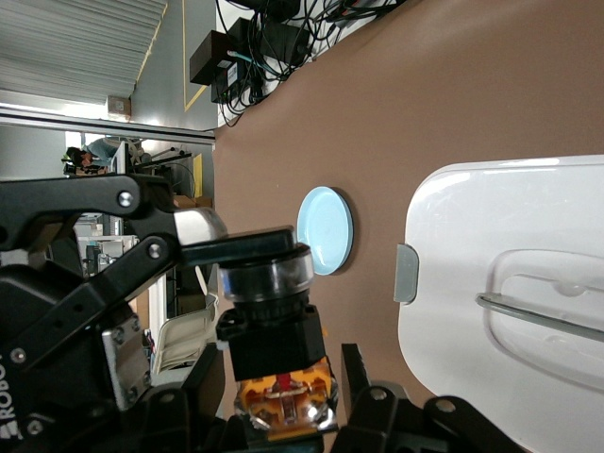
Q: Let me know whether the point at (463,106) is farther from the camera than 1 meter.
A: Nope
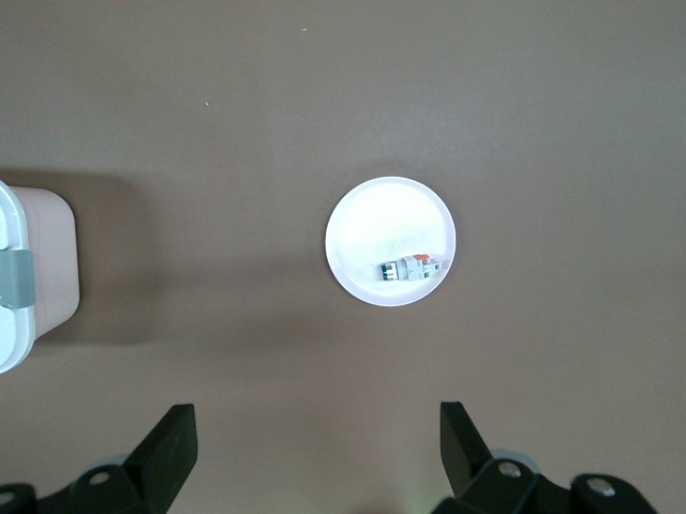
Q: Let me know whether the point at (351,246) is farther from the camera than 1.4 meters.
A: Nope
